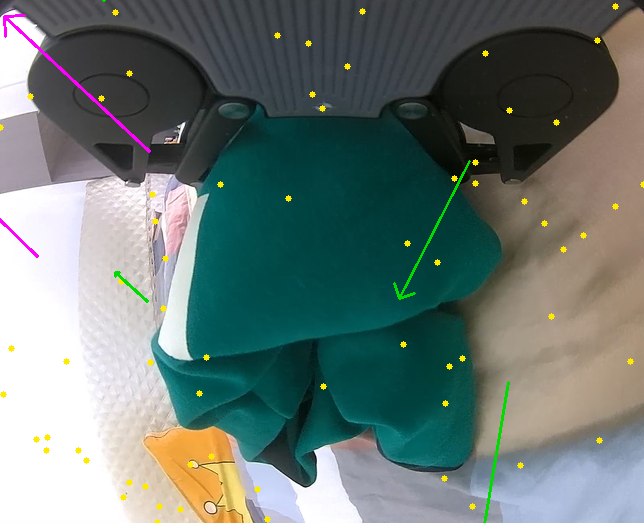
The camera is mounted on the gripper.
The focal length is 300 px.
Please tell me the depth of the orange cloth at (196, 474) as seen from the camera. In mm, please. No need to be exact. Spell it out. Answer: seven hundred forty-two millimetres
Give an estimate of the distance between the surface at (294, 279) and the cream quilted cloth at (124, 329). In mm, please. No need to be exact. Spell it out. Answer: one thousand one hundred ninety-six millimetres
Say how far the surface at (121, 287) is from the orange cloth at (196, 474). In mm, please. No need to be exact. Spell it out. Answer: seven hundred sixty-seven millimetres
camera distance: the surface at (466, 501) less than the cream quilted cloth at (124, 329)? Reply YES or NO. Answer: YES
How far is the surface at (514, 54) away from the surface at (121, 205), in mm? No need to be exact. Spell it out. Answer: one thousand five hundred thirty-nine millimetres
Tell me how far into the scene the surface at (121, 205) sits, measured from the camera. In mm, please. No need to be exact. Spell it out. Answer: one thousand one hundred ninety-five millimetres
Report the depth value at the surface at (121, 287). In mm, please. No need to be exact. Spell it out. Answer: one thousand forty-seven millimetres
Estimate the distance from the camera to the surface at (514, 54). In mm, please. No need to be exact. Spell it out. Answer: thirty-seven millimetres
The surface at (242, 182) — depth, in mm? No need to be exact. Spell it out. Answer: eighty millimetres
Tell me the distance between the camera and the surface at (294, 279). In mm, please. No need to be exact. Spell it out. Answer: eighty millimetres
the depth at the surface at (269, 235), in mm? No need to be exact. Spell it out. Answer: eighty millimetres
